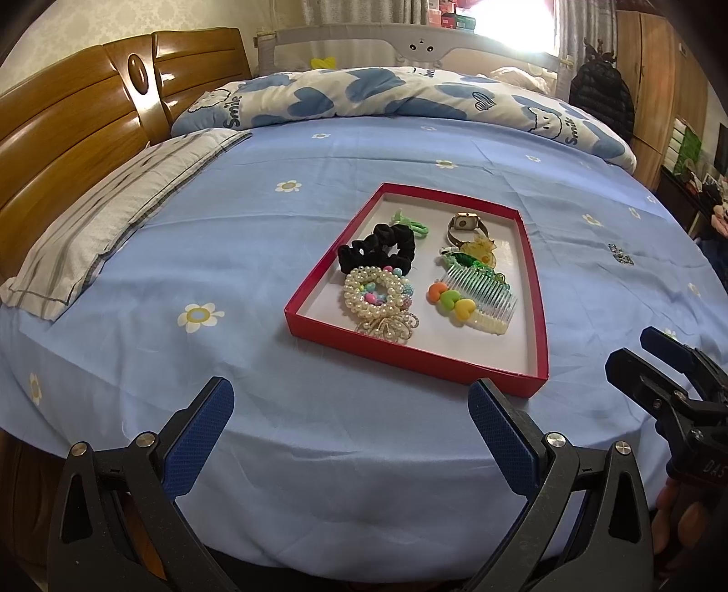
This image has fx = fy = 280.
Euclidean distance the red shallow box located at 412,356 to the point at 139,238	47.2 cm
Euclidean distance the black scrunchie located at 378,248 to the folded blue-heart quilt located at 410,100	78.6 cm
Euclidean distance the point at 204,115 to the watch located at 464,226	90.0 cm
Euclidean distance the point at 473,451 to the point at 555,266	27.0 cm
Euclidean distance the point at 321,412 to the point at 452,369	9.5 cm
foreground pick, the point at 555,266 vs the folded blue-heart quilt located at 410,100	the point at 555,266
